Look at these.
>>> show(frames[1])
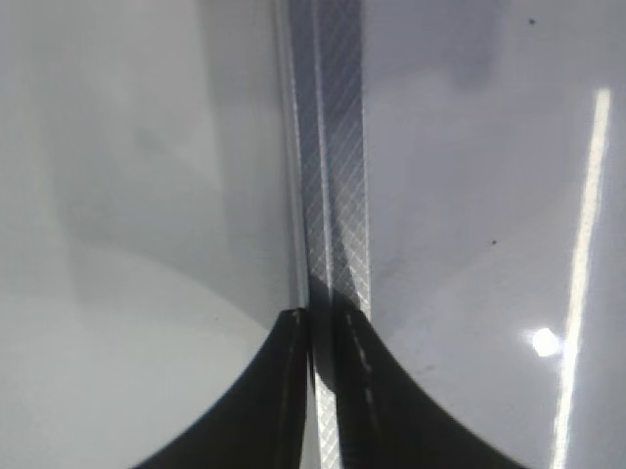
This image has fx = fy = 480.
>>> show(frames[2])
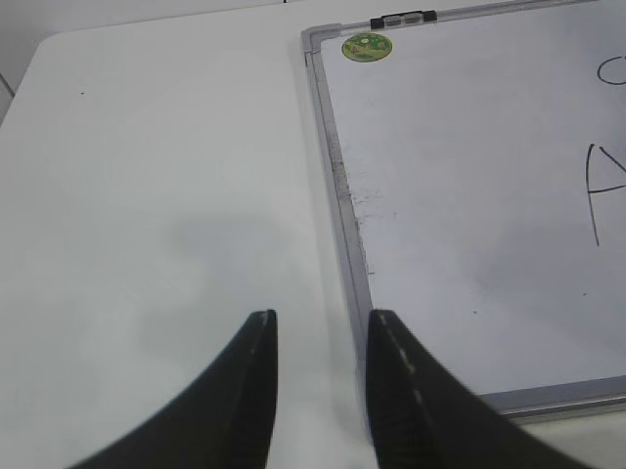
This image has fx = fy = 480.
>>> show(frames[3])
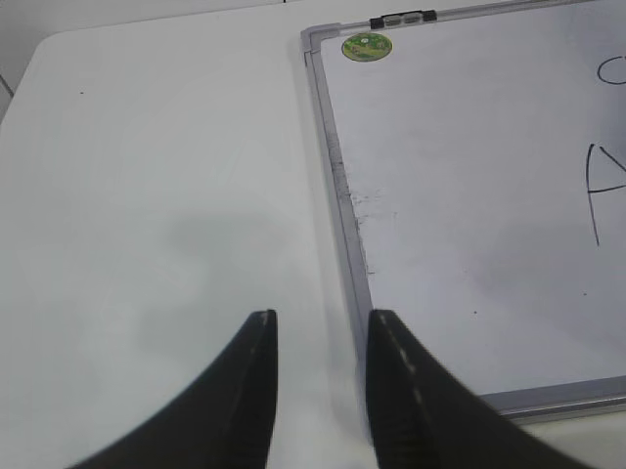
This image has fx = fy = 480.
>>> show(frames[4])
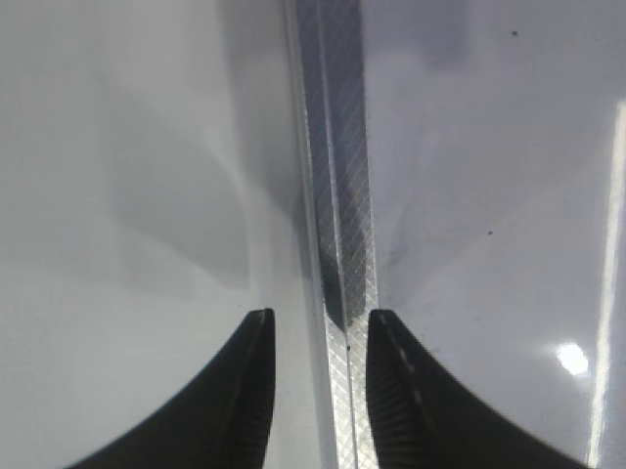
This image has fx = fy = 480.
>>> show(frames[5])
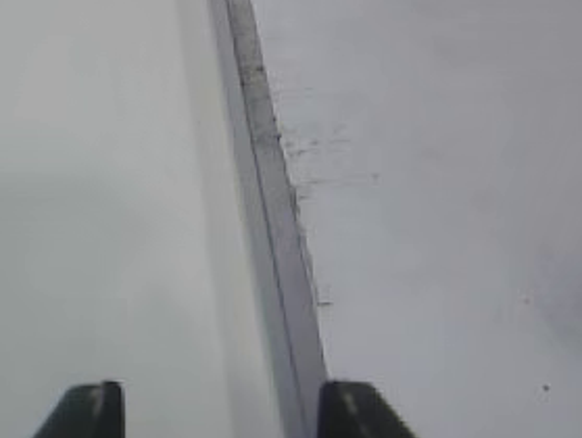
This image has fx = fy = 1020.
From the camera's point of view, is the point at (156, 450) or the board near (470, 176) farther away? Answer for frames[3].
The board near (470, 176).
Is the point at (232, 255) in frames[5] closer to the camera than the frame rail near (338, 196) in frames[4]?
No.
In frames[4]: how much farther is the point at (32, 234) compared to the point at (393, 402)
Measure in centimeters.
~3.5 centimeters.
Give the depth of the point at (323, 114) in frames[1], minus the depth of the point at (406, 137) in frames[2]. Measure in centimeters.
-33.1 centimeters.
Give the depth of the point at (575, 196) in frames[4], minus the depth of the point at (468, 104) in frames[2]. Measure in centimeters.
-30.8 centimeters.
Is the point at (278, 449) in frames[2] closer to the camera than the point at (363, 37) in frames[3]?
Yes.
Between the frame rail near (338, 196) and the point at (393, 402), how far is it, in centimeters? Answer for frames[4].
~6.4 centimeters.
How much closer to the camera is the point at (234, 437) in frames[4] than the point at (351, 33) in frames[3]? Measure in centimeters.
47.5 centimeters.
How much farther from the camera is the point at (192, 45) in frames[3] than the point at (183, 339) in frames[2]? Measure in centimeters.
21.7 centimeters.
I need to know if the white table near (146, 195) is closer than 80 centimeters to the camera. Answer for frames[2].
Yes.
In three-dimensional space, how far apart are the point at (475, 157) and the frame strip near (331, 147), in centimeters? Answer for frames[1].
~4.0 centimeters.
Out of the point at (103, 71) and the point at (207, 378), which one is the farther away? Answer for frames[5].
The point at (103, 71).
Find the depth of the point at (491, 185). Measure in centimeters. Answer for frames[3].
~40.2 centimeters.
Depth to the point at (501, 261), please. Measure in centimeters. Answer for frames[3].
~35.8 centimeters.
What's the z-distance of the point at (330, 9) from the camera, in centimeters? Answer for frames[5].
~44.9 centimeters.
